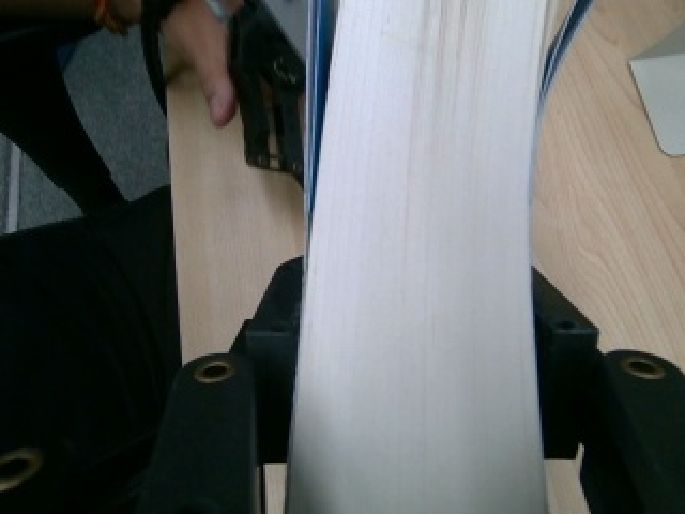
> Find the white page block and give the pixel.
424,258
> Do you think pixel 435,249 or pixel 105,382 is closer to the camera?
Pixel 435,249, I think.
